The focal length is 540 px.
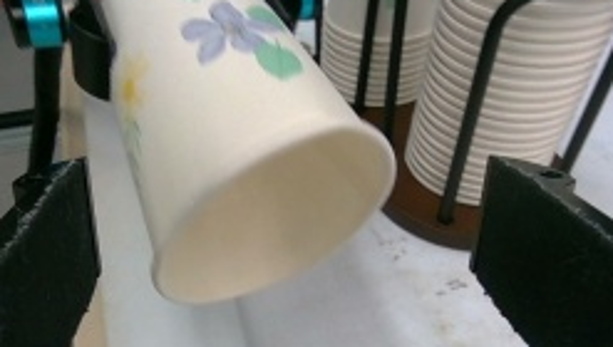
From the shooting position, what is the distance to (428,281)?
261 millimetres

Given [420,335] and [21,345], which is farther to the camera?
[420,335]

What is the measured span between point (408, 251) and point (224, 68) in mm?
176

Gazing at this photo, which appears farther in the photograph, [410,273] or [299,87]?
[410,273]

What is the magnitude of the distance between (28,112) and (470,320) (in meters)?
1.523

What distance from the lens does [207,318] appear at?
0.782 feet

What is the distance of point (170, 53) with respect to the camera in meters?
0.132

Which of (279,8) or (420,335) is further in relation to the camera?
(420,335)

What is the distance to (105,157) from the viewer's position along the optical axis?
0.325 metres

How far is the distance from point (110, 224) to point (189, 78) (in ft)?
0.596

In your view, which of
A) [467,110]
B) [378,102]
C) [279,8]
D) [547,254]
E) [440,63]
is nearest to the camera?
[547,254]

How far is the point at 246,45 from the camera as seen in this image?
13.2cm

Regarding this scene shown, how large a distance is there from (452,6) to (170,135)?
0.543 feet

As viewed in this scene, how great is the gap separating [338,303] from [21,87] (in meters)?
1.680

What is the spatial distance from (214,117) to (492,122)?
6.75 inches

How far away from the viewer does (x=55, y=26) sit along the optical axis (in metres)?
0.149

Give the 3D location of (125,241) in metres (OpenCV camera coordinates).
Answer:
(-0.095, 0.036, 0.272)

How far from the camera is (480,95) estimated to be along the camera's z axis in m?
0.228

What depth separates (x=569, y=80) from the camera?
24.4 cm

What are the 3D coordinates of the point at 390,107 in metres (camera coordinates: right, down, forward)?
(0.045, -0.035, 0.305)

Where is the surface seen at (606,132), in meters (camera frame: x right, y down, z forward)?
(0.182, -0.024, 0.356)

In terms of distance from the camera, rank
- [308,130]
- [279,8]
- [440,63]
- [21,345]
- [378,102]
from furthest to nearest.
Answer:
[378,102] → [440,63] → [279,8] → [308,130] → [21,345]

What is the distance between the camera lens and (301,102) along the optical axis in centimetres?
12.1
